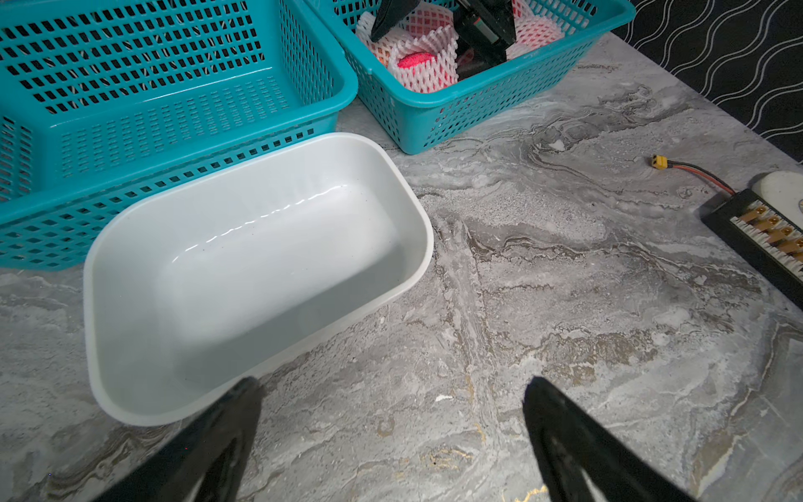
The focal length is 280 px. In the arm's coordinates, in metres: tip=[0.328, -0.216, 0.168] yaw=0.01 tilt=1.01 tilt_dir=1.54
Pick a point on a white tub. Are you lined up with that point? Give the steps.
White tub: pixel (244, 264)
Where the gripper would land, going straight down: (382, 408)
Offset right in the picture ≈ -0.137 m
Offset up in the picture ≈ 0.114 m
Picture right, in the arm's axes = (cos(yaw), sin(yaw)) = (cos(0.01), sin(0.01)) = (1.000, 0.010)
Picture up, in the arm's axes = (-sin(yaw), cos(yaw)) = (-0.010, 1.000)
Move = offset right × picture right + offset up × picture up = -0.137 × (1.000, 0.010) + 0.114 × (-0.010, 1.000) = (-0.138, 0.113) m
New position = tip + move = (0.328, -0.216) + (-0.138, 0.113) = (0.190, -0.103) m
Distance to move = √((-0.138)² + 0.113²) = 0.178 m
Lined up (within 0.02 m)? 0.178 ≥ 0.02, so no
